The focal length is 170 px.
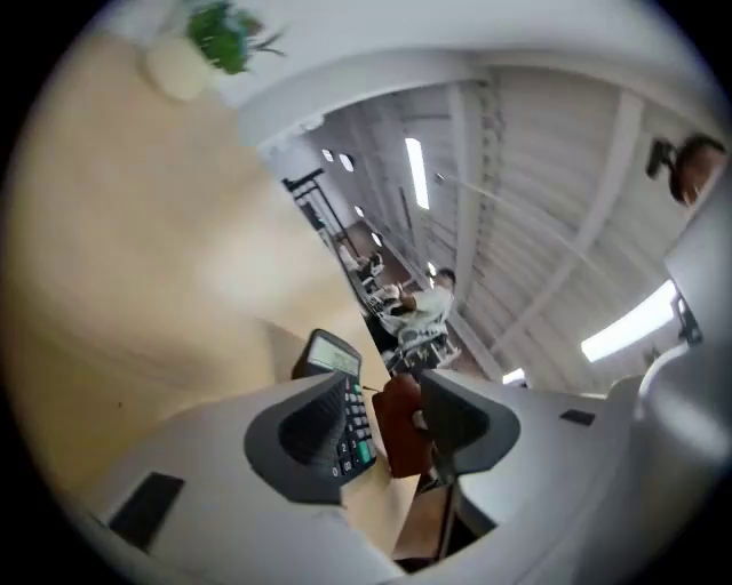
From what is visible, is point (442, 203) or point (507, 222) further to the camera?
point (442, 203)

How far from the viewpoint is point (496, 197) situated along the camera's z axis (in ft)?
5.252

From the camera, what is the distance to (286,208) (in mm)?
521

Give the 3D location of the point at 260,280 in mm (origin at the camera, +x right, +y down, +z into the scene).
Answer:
(-153, -9, 196)

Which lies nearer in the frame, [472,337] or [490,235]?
[490,235]

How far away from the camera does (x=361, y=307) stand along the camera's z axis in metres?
1.251

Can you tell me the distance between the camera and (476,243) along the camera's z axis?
3.041 m

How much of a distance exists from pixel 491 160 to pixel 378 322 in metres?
2.442

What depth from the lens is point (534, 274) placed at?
206.8 cm

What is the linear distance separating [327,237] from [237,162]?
1.504m

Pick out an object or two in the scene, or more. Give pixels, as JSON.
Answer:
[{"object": "calculator", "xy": [334, 358]}]

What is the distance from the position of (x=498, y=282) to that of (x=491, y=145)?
8.059 ft

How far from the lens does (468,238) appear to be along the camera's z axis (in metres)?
2.849

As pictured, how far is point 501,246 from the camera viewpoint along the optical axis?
97.26 inches

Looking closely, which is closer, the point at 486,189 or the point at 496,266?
the point at 486,189

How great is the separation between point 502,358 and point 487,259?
2.867 metres

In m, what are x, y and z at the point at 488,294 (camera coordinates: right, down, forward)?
(2.504, 0.154, 3.543)

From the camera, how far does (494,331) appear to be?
4.010 m
